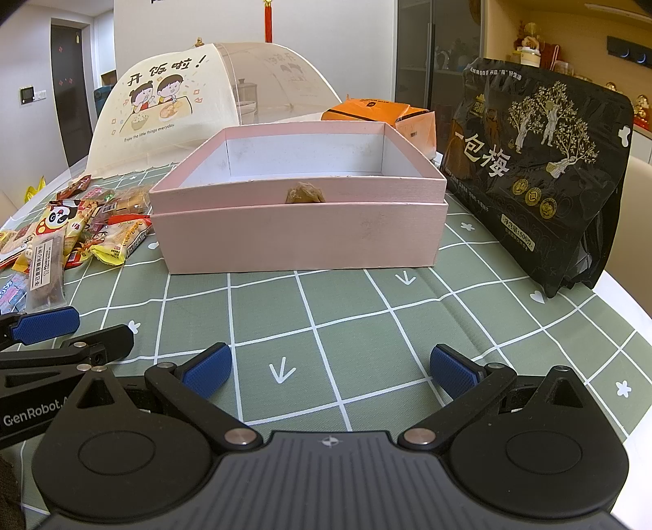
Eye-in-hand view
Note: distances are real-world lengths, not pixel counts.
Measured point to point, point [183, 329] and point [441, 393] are 15 centimeters apart.
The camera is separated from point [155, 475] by 4 centimeters.
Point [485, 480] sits 4 centimeters from the camera.
